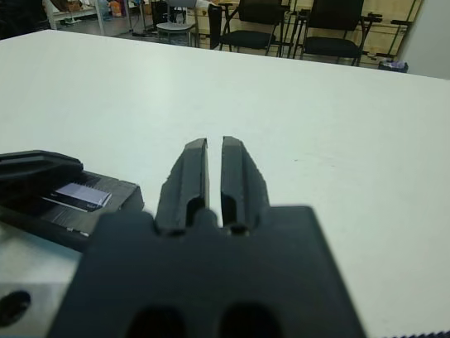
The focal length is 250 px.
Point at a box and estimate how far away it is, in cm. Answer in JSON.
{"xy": [64, 210], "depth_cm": 17.9}
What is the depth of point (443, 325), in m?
0.143
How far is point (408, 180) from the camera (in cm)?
25.1
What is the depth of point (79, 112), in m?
0.356
